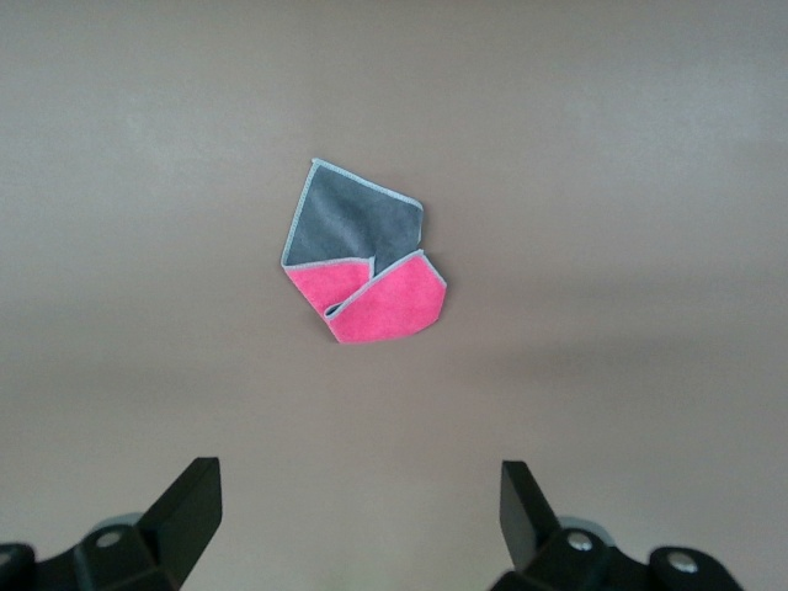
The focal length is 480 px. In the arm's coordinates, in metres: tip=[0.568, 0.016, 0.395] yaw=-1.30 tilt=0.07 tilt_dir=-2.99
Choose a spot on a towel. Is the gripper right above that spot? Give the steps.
Towel: at (353, 259)
Spot straight below the gripper: (386, 289)
Offset right in the image ≈ -0.037 m
Offset up in the image ≈ 0.033 m
Image right, in the arm's axes = (cos(yaw), sin(yaw)) = (cos(-1.30), sin(-1.30)) = (0.267, -0.964)
Image up, in the arm's axes = (-sin(yaw), cos(yaw)) = (0.964, 0.267)
Move = offset right × image right + offset up × image up = -0.037 × (0.267, -0.964) + 0.033 × (0.964, 0.267) = (0.022, 0.044) m
Goal = tip + move = (0.568, 0.016) + (0.022, 0.044) = (0.590, 0.060) m
Distance to move = √(0.022² + 0.044²) = 0.049 m
Lined up (within 0.02 m)? 0.049 ≥ 0.02, so no
